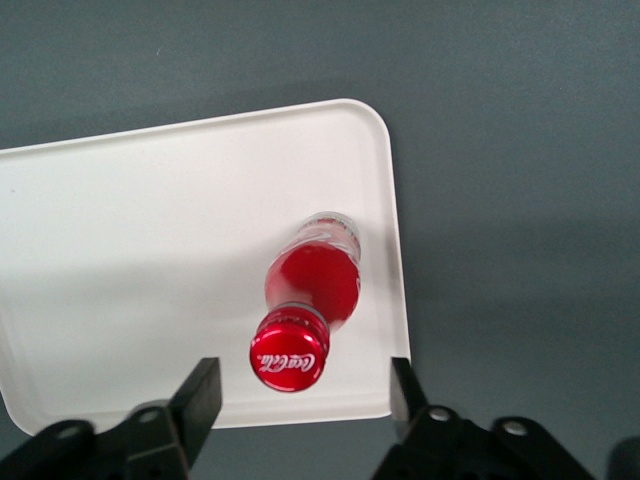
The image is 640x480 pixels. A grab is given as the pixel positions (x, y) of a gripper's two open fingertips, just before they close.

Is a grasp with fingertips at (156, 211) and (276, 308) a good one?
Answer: No

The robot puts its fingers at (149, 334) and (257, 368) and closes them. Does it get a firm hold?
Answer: No

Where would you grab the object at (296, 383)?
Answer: [[240, 308], [353, 340]]

